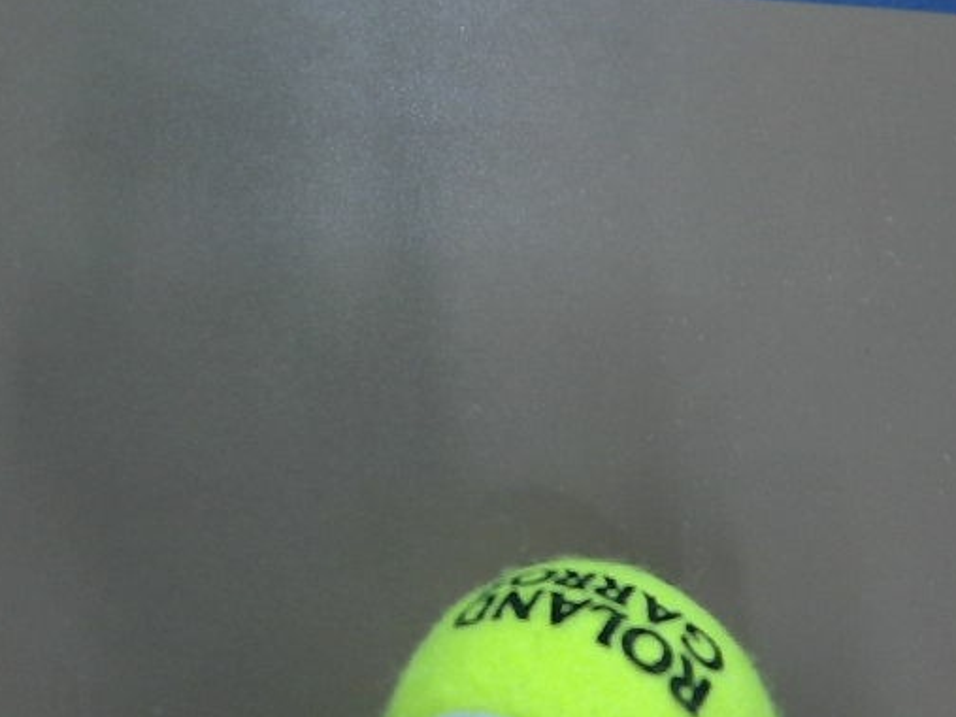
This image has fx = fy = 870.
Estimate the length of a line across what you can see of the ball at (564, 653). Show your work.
Real span ≈ 5.4 cm
Opposite edges: (415, 653), (745, 653)
Span in pixels = 745 - 415 = 330 px
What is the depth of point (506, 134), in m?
0.213
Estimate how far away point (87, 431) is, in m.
0.182
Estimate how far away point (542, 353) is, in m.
0.201
